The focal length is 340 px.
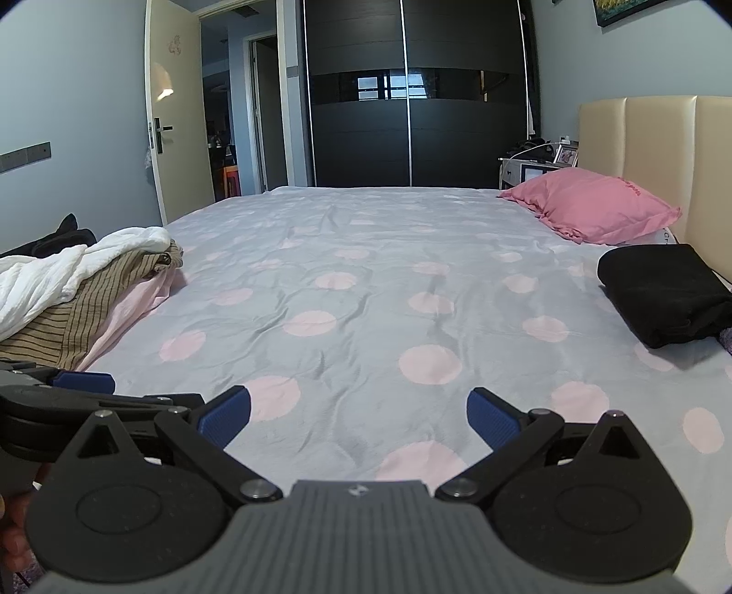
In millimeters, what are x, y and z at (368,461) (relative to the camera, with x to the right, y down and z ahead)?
(7, 127, 265)

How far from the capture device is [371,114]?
7.301 feet

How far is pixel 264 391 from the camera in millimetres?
344

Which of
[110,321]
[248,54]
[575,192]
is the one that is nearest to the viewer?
[110,321]

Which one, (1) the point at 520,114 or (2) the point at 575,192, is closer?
(2) the point at 575,192

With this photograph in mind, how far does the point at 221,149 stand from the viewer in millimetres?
3768

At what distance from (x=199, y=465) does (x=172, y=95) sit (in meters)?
2.68

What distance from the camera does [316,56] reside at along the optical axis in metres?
2.06

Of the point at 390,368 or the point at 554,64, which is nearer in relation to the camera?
the point at 390,368

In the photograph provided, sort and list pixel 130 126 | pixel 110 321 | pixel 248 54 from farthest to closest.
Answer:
pixel 248 54 > pixel 130 126 > pixel 110 321

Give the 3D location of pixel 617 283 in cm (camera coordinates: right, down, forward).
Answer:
(42.6, -4.0, 45.1)

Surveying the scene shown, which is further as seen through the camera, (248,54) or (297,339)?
(248,54)

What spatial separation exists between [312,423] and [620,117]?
5.235 feet

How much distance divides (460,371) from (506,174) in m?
1.95

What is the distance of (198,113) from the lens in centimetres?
222.2

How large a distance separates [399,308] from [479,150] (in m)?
2.22

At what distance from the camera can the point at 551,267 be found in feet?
2.02

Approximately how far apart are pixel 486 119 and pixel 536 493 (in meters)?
2.64

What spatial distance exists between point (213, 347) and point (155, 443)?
369 mm

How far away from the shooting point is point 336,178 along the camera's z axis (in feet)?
8.17

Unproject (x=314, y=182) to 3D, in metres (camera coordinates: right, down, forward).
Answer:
(-0.351, -0.975, 2.543)

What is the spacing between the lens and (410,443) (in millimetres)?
278

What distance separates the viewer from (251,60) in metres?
2.89
